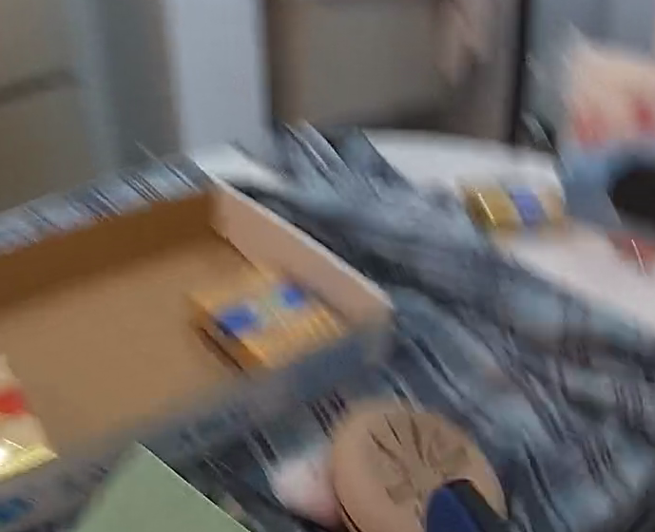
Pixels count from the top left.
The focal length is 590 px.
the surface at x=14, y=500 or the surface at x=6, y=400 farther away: the surface at x=6, y=400
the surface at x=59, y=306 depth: 34.1 centimeters
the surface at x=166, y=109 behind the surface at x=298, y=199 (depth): 93.2 centimeters
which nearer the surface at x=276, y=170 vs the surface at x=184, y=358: the surface at x=184, y=358
